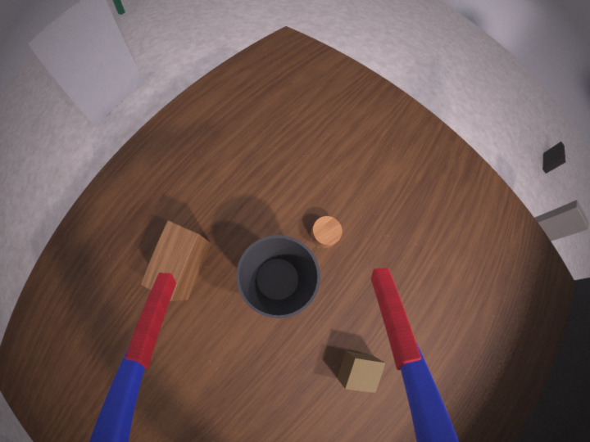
How far do I shift left or right to line up with the cylinder? Roughly is fine. Don't use digits.

Right by fifty-five millimetres.

teleop check: sideways distance from claw to the block at [177, 259]? Roughly is fine. Don't use digits.

Left by one hundred sixteen millimetres.

Should the end effector go left or right so it's aligned with the cube at [360, 372]?

Right.

